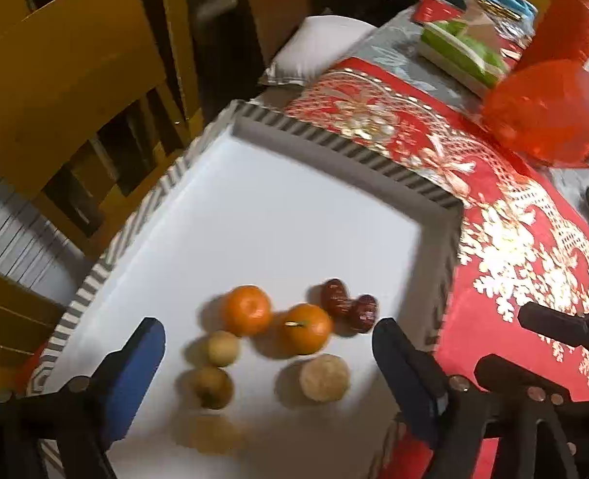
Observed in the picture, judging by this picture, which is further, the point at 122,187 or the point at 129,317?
the point at 122,187

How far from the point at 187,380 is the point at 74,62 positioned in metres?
0.494

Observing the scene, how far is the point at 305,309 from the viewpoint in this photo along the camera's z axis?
0.181m

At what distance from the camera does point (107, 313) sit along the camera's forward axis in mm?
186

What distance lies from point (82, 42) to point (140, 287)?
0.434 metres

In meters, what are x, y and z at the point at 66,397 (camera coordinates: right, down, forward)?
(-0.064, 0.046, 0.057)

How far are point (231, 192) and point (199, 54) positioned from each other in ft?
2.093

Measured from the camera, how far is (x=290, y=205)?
0.804 ft

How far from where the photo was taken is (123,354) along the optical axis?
3.20 inches

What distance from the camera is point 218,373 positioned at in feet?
0.536

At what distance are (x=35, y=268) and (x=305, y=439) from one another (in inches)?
26.94

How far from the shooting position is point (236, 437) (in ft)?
0.486

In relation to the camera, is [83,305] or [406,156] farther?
[406,156]

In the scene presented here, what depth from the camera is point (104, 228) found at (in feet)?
1.733

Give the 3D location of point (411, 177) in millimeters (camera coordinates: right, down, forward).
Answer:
(99, -51, 234)

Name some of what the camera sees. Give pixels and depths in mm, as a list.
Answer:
- white striped-rim tray [272, 223]: 236 mm

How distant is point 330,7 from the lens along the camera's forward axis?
76.0 centimetres

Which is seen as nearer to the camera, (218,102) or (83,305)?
(83,305)
